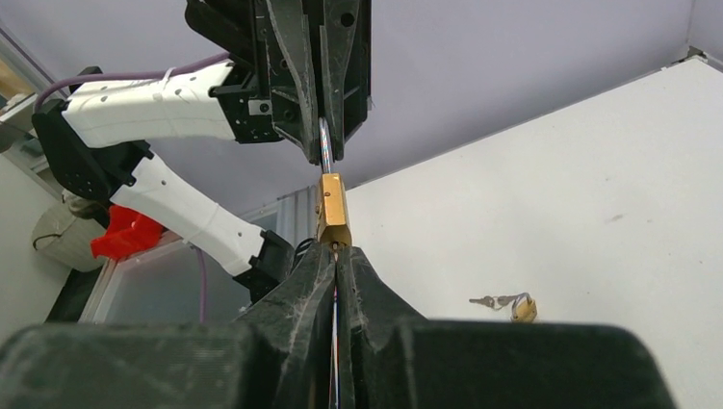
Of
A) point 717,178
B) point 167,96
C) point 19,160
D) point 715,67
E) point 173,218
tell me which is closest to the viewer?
point 167,96

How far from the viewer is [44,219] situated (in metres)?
2.474

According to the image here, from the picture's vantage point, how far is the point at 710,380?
42.1 cm

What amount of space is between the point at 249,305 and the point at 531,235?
0.480m

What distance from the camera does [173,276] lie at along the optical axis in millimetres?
879

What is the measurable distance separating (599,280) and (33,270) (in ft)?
9.364

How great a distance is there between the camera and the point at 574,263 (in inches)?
21.95

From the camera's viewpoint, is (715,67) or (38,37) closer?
(38,37)

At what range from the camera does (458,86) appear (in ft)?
2.506

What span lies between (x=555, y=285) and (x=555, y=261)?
0.122ft

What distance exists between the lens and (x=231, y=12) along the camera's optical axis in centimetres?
29.6

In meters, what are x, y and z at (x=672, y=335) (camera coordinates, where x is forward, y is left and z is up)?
(0.459, -0.334, -0.141)

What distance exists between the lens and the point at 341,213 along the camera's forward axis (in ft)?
0.533

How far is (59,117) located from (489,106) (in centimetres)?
68.5

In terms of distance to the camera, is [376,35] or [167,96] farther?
[376,35]

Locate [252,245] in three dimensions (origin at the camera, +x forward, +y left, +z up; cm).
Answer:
(57.5, 15.2, -5.8)

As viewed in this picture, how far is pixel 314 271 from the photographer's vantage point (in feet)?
0.365

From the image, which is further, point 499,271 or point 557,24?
point 557,24

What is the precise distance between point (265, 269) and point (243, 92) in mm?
297

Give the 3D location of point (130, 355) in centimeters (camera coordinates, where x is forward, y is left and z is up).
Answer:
(3.1, 1.8, -1.2)

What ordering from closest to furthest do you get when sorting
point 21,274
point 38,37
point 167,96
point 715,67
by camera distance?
point 167,96
point 38,37
point 715,67
point 21,274

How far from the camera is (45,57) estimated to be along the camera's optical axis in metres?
0.643
